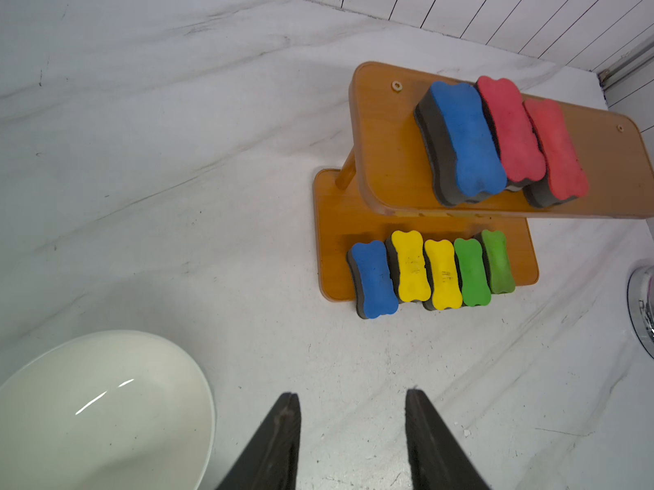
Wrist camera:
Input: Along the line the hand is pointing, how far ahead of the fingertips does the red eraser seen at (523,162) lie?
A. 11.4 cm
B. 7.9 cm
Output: A. 11.4 cm
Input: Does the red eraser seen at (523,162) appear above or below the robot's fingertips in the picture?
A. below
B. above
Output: B. above
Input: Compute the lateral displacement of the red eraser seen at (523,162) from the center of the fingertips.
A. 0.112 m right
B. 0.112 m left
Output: A. 0.112 m right
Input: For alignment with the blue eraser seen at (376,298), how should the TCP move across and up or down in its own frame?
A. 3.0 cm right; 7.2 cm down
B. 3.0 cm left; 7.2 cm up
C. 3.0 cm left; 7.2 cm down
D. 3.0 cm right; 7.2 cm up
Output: A. 3.0 cm right; 7.2 cm down
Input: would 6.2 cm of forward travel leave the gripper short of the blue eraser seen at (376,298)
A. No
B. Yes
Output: B. Yes
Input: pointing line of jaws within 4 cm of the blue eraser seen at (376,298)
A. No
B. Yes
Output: A. No
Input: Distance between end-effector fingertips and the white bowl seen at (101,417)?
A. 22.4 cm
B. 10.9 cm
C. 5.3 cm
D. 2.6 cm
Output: A. 22.4 cm
